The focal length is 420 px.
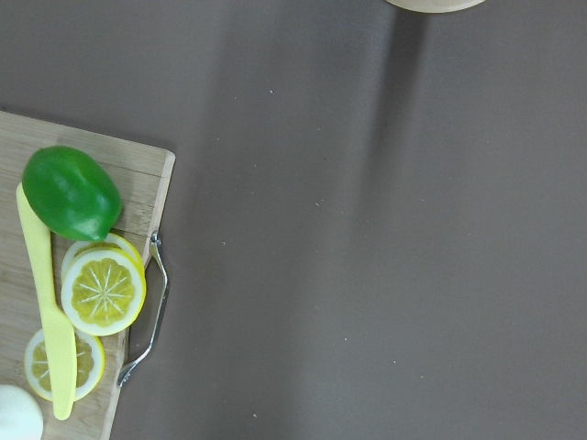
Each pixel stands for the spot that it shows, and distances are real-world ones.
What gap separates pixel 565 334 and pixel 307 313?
0.184 metres

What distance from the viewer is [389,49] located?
0.311 m

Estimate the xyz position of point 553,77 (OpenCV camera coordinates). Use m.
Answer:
(0.187, -0.102, 0.305)

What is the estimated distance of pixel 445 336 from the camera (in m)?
0.305

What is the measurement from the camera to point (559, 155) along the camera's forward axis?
11.94 inches

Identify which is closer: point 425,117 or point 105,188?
point 105,188

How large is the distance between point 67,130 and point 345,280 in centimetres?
23.4

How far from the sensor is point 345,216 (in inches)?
12.21

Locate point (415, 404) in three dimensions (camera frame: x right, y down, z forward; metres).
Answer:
(0.087, 0.134, 0.305)

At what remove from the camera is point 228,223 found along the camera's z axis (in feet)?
1.032

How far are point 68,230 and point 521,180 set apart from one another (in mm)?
310

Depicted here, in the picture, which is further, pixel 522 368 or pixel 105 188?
pixel 522 368

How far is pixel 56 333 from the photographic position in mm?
294

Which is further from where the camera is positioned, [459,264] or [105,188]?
[459,264]

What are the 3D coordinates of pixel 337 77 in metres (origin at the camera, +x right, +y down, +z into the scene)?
(0.031, -0.104, 0.313)

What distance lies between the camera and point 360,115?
311 mm

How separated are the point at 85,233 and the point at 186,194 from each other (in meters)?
0.075

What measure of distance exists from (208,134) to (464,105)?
188mm

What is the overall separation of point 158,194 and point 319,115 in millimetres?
130

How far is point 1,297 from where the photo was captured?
1.040 ft

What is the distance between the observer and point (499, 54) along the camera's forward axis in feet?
1.007
